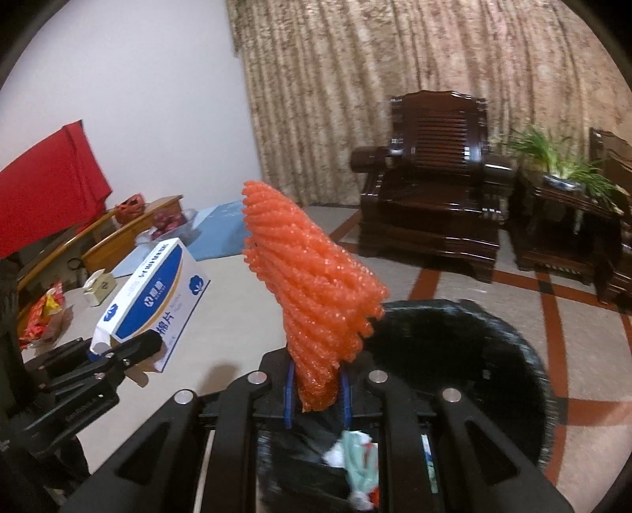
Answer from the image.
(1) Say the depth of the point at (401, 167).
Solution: Depth: 1.51 m.
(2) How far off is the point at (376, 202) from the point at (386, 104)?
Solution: 1.01 m or so.
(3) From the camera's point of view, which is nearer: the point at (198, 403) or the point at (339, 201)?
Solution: That would be the point at (198, 403).
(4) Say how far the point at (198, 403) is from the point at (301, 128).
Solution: My estimate is 2.42 m.
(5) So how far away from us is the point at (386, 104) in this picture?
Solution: That's 1.52 m.
